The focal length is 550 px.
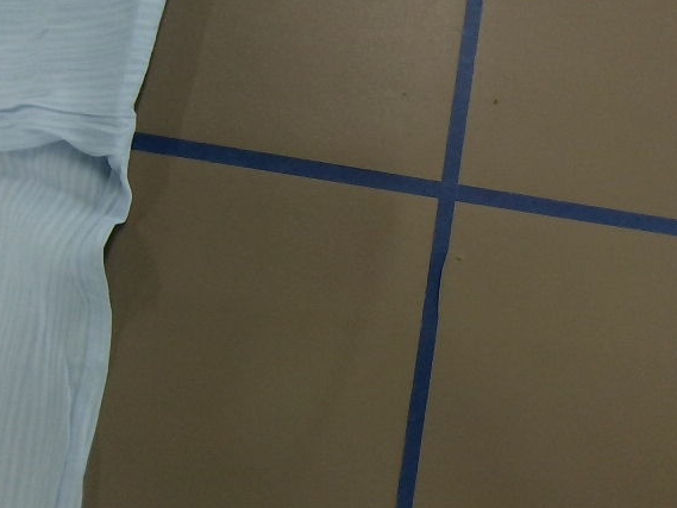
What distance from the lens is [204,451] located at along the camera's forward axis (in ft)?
0.985

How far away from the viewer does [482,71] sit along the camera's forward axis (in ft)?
1.054

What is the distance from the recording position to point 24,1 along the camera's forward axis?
0.967 feet

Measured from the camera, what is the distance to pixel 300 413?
0.305 metres

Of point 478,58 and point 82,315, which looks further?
point 478,58

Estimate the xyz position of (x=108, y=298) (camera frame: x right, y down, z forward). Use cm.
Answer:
(-12.0, 2.3, 29.0)

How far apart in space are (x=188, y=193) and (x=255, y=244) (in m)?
0.046

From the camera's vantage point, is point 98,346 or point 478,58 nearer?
point 98,346

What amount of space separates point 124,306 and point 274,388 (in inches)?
3.63

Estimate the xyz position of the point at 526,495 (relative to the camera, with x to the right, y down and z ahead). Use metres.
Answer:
(0.108, 0.139, 0.315)

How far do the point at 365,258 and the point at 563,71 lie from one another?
164 millimetres

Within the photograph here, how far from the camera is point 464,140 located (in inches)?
12.56

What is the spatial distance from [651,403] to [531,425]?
76 millimetres

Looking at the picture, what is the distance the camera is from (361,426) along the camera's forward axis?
308 mm

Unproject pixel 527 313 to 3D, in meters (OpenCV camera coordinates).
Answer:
(0.110, 0.035, 0.319)

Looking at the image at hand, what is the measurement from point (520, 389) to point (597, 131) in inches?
6.32

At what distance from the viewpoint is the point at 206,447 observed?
0.300 metres

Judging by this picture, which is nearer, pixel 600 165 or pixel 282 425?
pixel 282 425

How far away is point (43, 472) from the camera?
0.291 m

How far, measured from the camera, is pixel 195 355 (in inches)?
11.87

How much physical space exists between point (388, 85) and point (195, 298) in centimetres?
16.2
